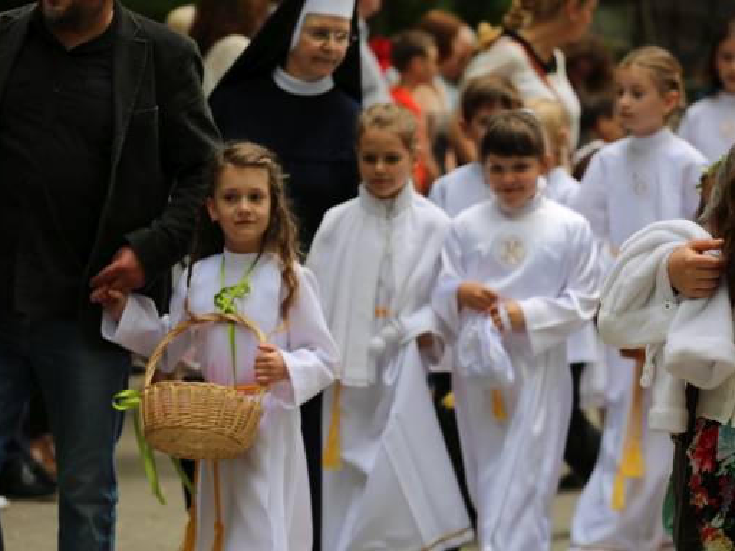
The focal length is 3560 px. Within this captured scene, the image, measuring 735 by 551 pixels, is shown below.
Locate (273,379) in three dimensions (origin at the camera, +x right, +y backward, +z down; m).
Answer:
(-0.31, -11.75, 0.34)

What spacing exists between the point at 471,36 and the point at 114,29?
1654 cm

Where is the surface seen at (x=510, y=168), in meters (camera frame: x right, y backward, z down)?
(0.57, -14.10, -0.42)

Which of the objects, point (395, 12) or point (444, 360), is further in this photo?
point (395, 12)

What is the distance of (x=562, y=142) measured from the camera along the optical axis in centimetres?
1684

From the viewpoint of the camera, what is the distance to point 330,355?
12159 millimetres

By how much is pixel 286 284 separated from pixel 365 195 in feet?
6.77

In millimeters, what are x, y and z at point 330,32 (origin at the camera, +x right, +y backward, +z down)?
(-151, -14683, -1004)

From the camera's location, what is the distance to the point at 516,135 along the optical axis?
14.1 meters

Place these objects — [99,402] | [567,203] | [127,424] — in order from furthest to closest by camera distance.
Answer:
[127,424] > [567,203] > [99,402]

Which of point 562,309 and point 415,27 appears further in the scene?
point 415,27

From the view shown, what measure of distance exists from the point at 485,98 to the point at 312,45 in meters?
2.02

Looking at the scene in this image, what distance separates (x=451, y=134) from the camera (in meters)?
21.9

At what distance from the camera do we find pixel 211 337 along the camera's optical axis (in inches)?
471

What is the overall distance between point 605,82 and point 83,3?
1577 centimetres

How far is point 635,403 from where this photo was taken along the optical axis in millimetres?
14823

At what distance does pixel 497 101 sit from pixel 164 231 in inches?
214

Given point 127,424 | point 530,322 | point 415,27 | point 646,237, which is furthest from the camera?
point 415,27

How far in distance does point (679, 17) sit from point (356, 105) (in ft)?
59.1

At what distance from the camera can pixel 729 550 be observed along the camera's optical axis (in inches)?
340

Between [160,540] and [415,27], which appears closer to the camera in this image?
[160,540]

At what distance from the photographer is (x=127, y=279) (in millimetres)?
11005

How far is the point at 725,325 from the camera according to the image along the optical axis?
860 centimetres
